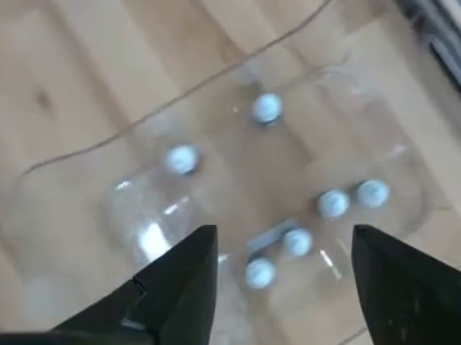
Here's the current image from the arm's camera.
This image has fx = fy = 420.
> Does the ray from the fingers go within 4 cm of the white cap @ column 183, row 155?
Nope
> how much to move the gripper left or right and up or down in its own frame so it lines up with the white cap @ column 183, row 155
Go 58 mm left and 30 mm down.
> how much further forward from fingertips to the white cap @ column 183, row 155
Something like 171 mm.
